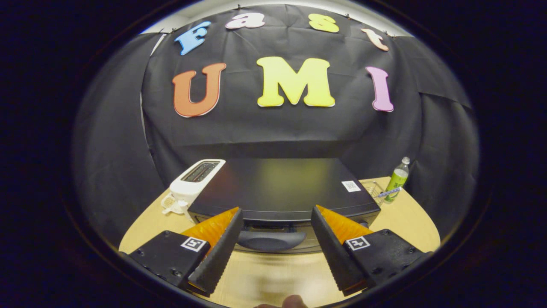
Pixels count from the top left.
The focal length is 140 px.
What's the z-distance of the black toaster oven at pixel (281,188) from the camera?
It's about 22.7cm away.
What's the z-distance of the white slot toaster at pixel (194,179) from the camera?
It's about 30.3cm away.
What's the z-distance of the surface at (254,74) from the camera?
It's about 49.7cm away.
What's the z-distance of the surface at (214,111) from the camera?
It's about 52.9cm away.
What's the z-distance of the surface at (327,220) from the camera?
It's about 10.8cm away.
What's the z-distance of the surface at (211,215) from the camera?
It's about 16.2cm away.
